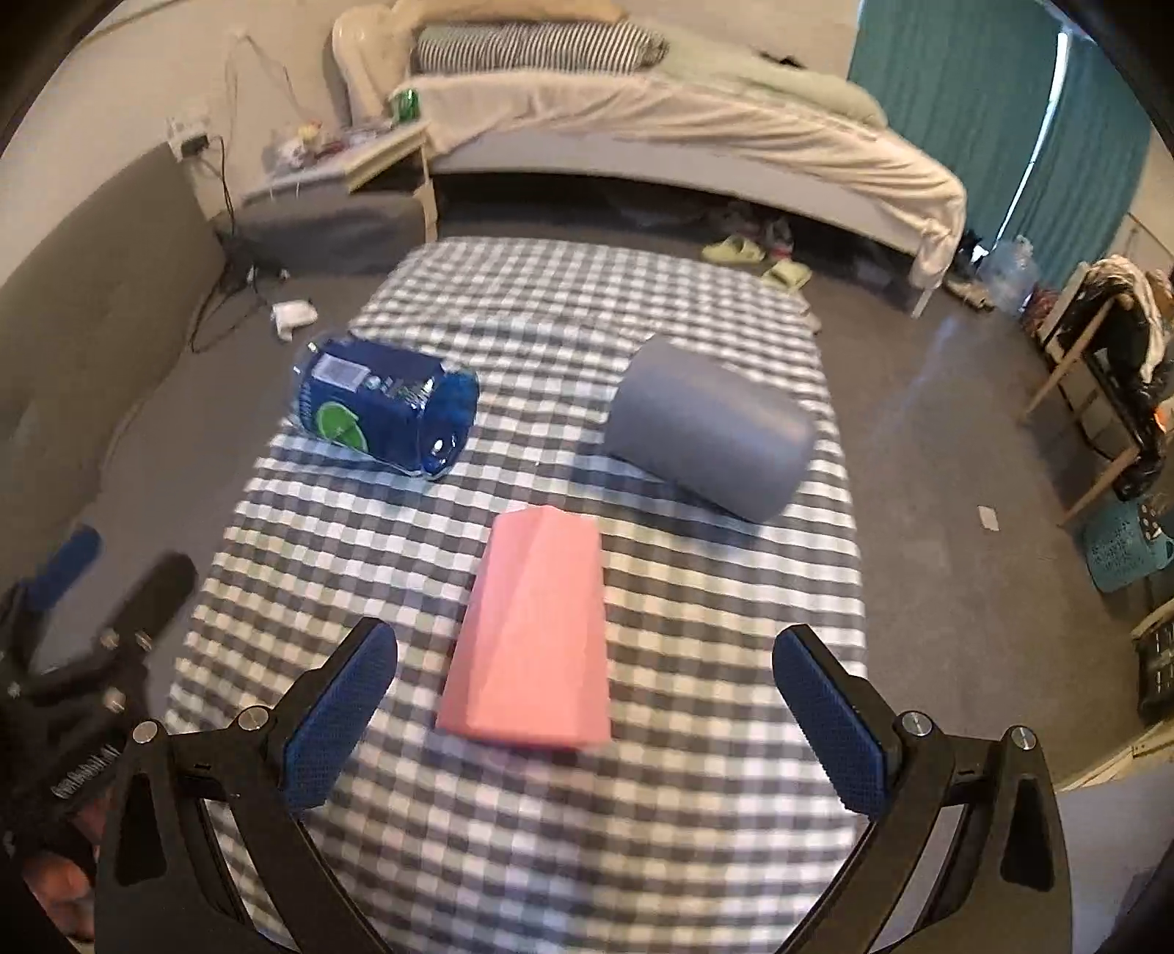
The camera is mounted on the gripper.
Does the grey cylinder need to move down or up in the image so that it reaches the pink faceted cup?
Down.

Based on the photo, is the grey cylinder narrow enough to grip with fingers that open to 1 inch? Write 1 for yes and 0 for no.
0

